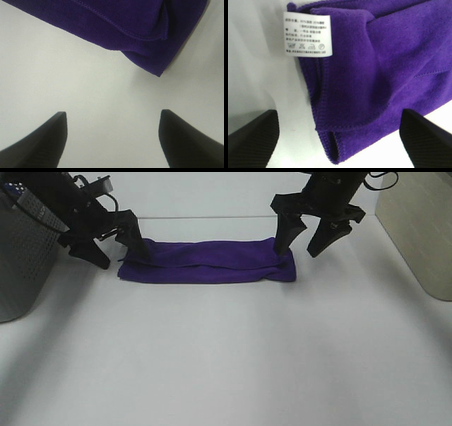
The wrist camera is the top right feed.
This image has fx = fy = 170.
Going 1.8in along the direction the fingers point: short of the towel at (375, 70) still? no
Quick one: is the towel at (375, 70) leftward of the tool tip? no
